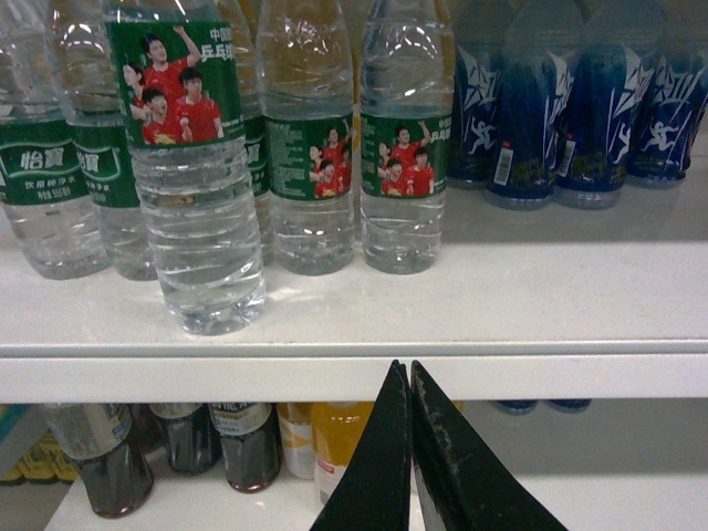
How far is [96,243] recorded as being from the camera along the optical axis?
0.339 meters

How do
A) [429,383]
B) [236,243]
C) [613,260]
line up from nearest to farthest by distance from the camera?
1. [429,383]
2. [236,243]
3. [613,260]

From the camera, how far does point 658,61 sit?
45.4 cm

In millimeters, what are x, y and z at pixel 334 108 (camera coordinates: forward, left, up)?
(286, 18, 108)

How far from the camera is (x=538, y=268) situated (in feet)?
1.158

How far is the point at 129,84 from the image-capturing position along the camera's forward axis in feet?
0.649

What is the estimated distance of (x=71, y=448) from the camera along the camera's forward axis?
42.1cm

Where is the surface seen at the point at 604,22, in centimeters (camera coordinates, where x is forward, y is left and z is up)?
(39.0, -21.5, 22.6)

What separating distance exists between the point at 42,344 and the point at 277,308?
0.144m

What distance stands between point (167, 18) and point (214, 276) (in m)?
0.131

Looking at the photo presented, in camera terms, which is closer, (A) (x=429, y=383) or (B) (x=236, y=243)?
(A) (x=429, y=383)

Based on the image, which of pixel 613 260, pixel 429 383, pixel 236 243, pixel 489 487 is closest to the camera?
pixel 489 487

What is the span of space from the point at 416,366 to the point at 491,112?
1.381 feet

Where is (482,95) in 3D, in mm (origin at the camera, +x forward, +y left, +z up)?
(450, -123, 185)

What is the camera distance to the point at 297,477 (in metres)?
0.522

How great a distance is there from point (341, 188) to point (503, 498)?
0.883 feet

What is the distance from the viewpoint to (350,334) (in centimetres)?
28.1

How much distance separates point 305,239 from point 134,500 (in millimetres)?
373

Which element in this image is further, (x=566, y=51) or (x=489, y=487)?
(x=566, y=51)

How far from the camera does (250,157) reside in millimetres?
304

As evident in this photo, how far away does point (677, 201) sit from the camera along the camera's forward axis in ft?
1.560

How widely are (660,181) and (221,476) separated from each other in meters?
0.612
